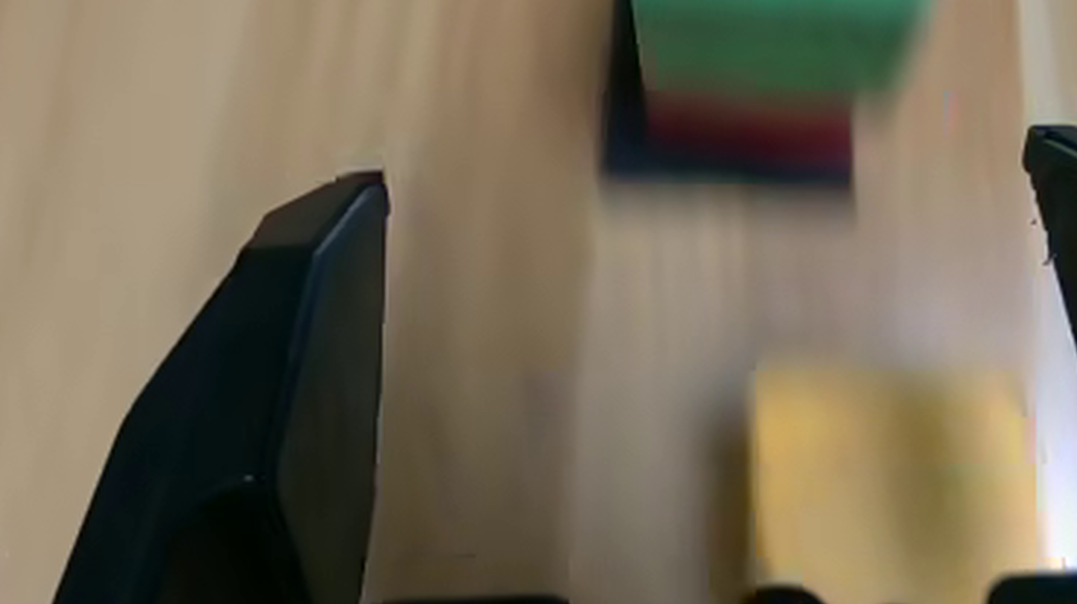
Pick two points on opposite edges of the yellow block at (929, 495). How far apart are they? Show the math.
Real size: about 4.1 cm
Edges: (743, 488), (1038, 500)
Apparent size = sqrt((1038 - 743)^2 + (500 - 488)^2) = 295 px
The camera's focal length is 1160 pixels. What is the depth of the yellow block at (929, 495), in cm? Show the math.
Distance from the camera = focal length * real size / apparent size = 1160 * 4.1 / 295 = 16.1 cm
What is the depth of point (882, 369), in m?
0.21
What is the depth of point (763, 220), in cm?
22.4
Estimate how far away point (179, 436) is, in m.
0.08
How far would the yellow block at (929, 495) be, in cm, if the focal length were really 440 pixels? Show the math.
Distance from the camera = focal length * real size / apparent size = 440 * 4.1 / 295 = 6.1 cm
